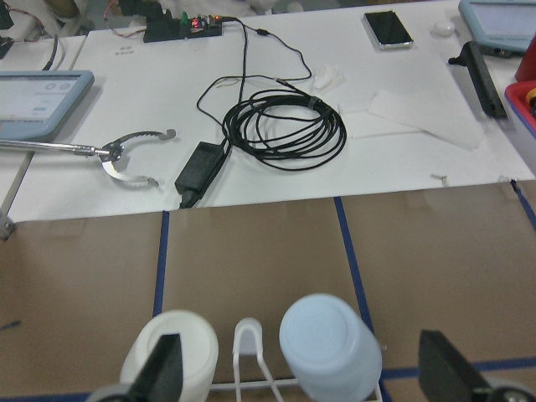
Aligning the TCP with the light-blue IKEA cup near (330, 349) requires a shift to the right.
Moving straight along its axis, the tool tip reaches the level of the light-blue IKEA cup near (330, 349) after 0.102 m.
